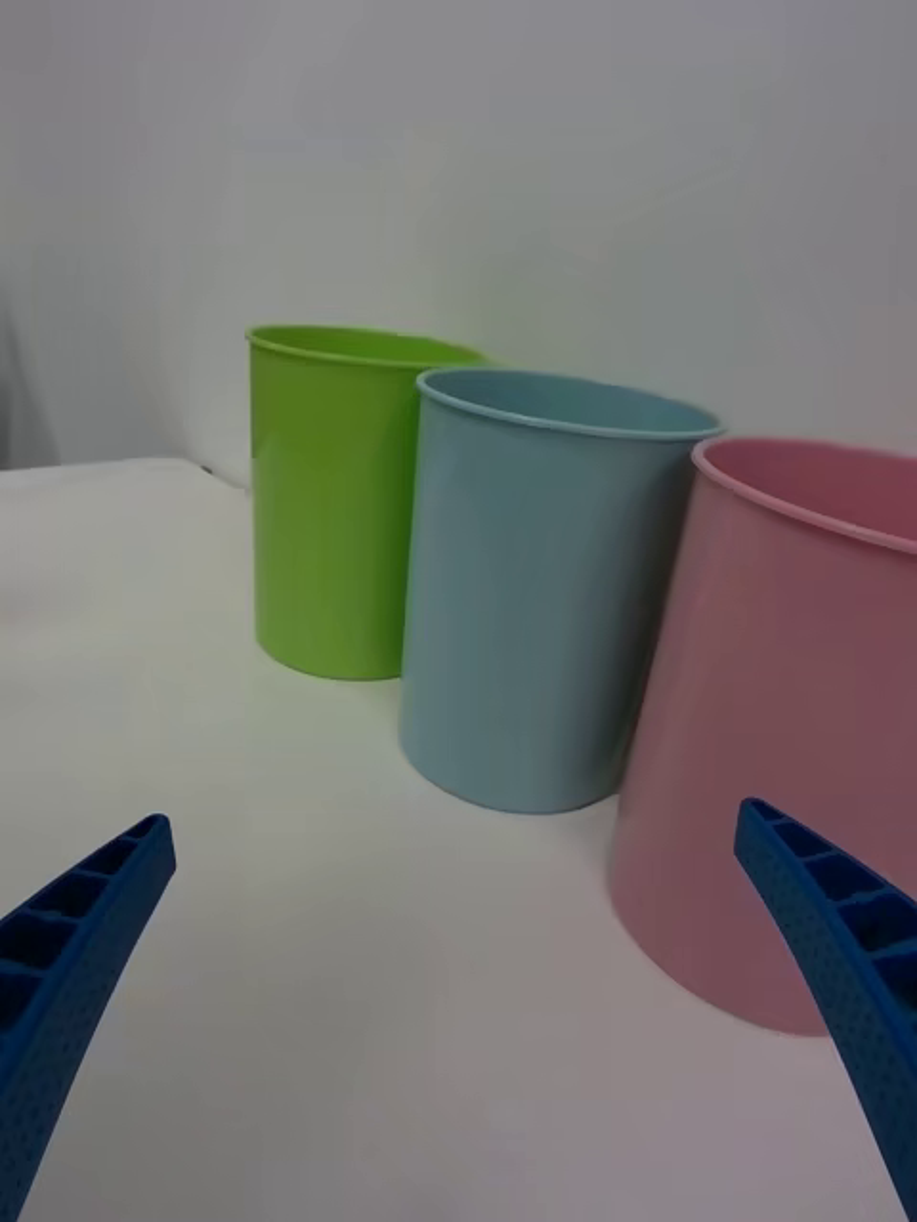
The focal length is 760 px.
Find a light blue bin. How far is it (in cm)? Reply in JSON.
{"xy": [543, 548], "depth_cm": 35.7}
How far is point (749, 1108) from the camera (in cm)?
28.8
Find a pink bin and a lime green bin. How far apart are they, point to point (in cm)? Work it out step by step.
Pink bin: at (788, 638), depth ≈ 26.1 cm
Lime green bin: at (333, 434), depth ≈ 45.5 cm
Gap across the image ≈ 22.3 cm
Depth gap = 45.5 - 26.1 = 19.4 cm
Total distance = √(gap across the image² + depth gap²) = √(22.3² + 19.4²) = 29.6 cm
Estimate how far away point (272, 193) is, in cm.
70.5
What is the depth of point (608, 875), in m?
0.39
